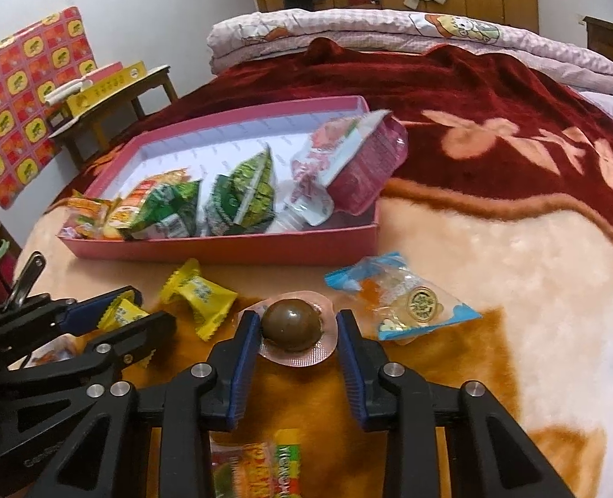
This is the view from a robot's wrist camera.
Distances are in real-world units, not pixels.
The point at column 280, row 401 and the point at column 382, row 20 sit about 41 inches from each other.
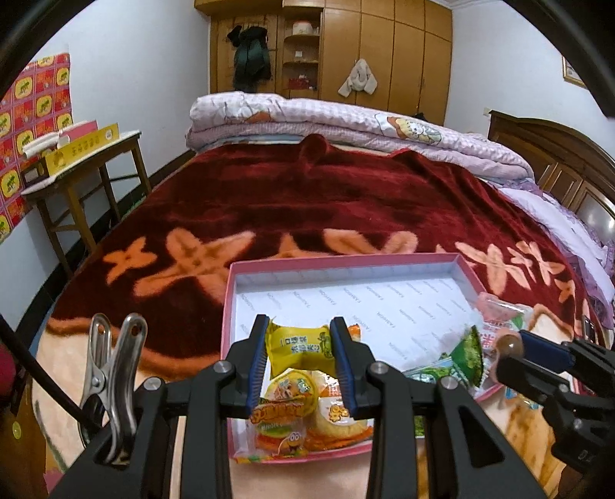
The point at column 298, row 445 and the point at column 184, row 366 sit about 5 inches from each other.
